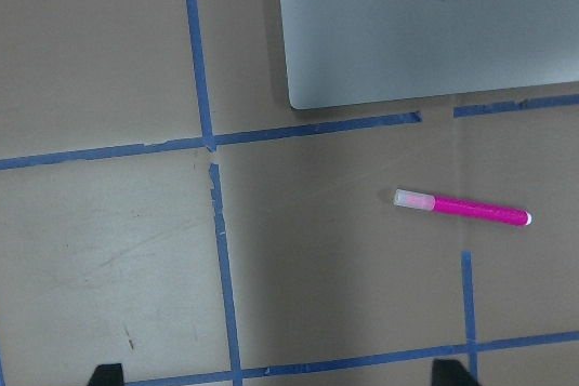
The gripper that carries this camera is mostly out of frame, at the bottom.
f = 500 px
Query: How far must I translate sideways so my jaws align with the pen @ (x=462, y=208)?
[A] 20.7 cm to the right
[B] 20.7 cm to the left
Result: A
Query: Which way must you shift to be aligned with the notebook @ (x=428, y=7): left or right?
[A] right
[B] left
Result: A
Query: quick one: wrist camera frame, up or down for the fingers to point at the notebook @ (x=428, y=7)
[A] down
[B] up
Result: B
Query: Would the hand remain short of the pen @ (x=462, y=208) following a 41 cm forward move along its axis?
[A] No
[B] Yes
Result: A
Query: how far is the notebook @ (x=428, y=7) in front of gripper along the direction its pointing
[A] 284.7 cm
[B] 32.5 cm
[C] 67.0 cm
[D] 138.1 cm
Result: B
